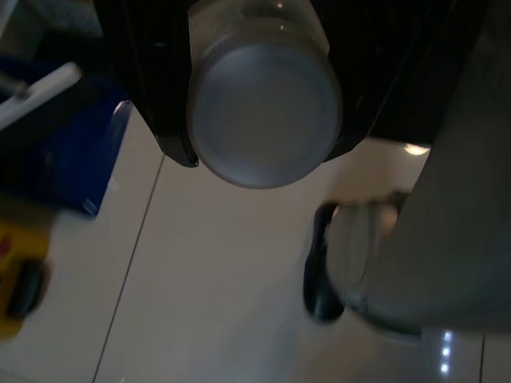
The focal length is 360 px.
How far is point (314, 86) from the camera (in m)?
0.073
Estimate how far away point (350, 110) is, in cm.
7.7
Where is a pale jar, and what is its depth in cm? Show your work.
Pixel: (262, 114)
Opposite edges: (190, 85), (338, 85)
Size in the image = 338 − 190 = 148 px
True size ≈ 3.1 cm
Distance = focal length × true size / size in the image = 360 × 3.1 / 148 = 7.5 cm
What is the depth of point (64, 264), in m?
0.606
